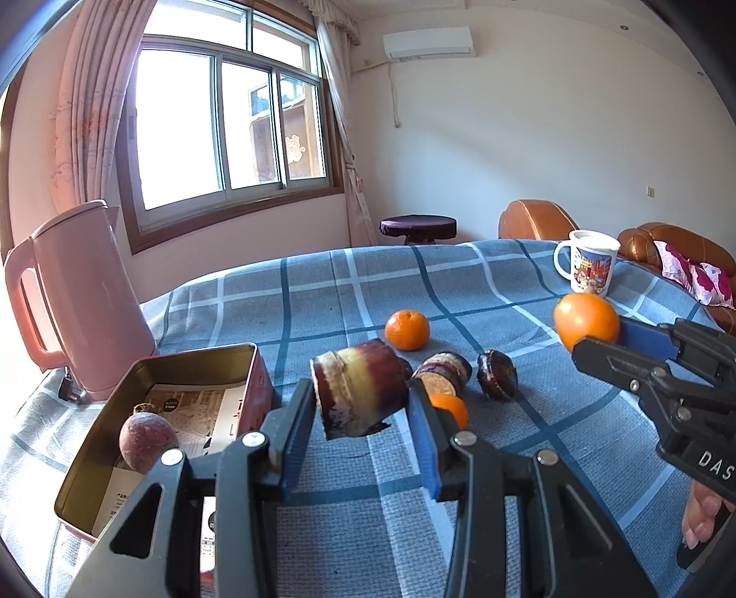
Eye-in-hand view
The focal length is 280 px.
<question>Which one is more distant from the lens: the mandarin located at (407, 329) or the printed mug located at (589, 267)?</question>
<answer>the printed mug</answer>
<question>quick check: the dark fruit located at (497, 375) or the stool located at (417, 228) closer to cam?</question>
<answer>the dark fruit</answer>
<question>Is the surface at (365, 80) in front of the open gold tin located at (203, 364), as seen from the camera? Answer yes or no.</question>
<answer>no</answer>
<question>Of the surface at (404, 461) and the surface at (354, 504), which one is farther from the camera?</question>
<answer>the surface at (404, 461)</answer>
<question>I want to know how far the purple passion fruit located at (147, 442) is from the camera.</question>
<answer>approx. 13.9cm</answer>
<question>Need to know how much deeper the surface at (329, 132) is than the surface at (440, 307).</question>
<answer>approx. 161.1cm</answer>
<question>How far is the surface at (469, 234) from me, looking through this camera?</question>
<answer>approx. 237.4cm</answer>
